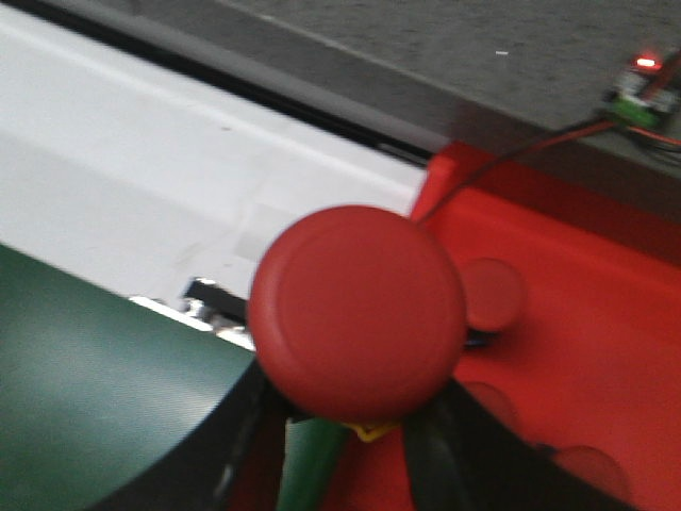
Tell me how wide the red button located at column 358, row 316 is. Answer in mm. Digits only.

35

